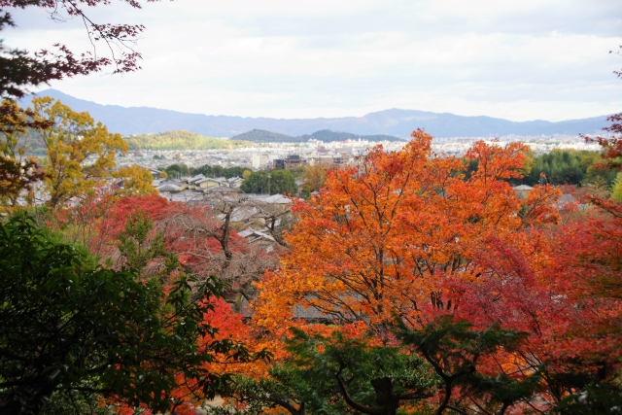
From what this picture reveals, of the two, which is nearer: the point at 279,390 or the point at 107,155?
the point at 279,390

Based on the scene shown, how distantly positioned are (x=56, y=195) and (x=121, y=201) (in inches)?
107

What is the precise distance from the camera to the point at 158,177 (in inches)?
2904

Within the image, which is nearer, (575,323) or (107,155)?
(575,323)

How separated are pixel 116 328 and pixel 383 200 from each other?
6.99 metres

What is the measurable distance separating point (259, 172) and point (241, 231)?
35044 millimetres

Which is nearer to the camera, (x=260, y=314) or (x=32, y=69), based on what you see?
(x=32, y=69)

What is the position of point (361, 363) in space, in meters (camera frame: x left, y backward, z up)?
(-0.54, -5.17, -1.67)

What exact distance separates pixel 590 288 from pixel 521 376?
130cm

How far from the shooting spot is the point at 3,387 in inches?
130

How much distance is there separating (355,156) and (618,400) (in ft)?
26.8

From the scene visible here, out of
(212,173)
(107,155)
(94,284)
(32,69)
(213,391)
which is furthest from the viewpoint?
(212,173)

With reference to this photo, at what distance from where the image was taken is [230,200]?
47.1ft

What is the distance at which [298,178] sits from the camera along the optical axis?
2616 inches

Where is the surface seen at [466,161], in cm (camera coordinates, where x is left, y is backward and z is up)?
(-423, -1312, 125)

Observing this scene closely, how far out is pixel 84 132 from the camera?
65.4ft

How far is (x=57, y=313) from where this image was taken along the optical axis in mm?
3559

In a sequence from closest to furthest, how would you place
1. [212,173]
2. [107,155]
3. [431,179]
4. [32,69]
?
1. [32,69]
2. [431,179]
3. [107,155]
4. [212,173]

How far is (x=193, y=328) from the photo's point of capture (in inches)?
164

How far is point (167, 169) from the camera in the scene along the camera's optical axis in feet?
251

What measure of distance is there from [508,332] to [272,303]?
16.9 ft

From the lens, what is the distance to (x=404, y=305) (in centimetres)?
919

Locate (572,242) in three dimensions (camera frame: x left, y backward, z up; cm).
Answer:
(-354, -649, -47)
